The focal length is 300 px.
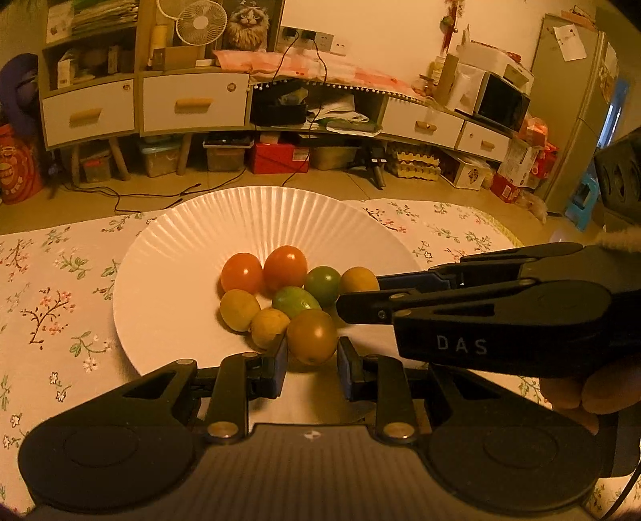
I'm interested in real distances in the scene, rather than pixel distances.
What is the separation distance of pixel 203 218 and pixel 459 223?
32.3 cm

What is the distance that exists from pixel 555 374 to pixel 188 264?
21.9 cm

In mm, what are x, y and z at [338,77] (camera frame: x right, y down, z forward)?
(97, -721, 915)

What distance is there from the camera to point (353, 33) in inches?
39.38

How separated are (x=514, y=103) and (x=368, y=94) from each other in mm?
877

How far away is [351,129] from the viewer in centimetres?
104.3

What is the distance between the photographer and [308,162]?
1.13 meters

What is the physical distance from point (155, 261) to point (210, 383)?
0.13 meters

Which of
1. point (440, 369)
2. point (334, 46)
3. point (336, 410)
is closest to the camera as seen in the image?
point (440, 369)

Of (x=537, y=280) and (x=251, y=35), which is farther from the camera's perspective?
(x=251, y=35)

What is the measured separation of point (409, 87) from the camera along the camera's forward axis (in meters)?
1.07

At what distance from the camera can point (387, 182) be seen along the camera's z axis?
124.6cm

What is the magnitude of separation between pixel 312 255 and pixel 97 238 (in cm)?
20.5

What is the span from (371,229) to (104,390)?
23.3 centimetres

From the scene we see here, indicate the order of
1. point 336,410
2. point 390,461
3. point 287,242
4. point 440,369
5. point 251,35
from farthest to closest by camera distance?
point 251,35, point 287,242, point 336,410, point 440,369, point 390,461

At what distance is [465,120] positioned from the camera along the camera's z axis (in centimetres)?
117.2

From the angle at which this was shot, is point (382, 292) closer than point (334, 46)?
Yes

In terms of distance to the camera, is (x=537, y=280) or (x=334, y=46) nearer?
(x=537, y=280)

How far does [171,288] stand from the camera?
0.605ft

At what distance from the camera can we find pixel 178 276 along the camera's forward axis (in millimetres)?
194

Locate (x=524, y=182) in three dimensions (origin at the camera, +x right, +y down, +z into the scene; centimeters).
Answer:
(132.2, -57.1, 144.4)

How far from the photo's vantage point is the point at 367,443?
0.05 metres

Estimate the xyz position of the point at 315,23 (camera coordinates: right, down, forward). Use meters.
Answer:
(0.018, -1.062, 0.927)
